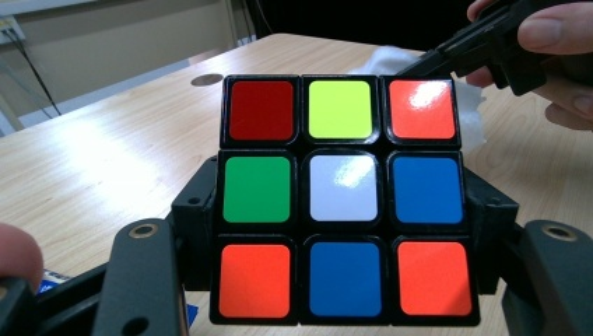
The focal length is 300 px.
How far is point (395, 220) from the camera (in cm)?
7.4
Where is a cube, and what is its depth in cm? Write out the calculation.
Location: (343, 200)
Endpoints: (213, 200), (465, 200)
Span in pixels = 465 - 213 = 252 px
Real span ≈ 6.3 cm
Depth = focal length × real span / span in pixels = 300 × 6.3 / 252 = 7.5 cm
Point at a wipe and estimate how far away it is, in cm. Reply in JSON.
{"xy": [390, 59], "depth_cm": 22.0}
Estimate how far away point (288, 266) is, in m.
0.07
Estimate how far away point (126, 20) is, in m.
1.42
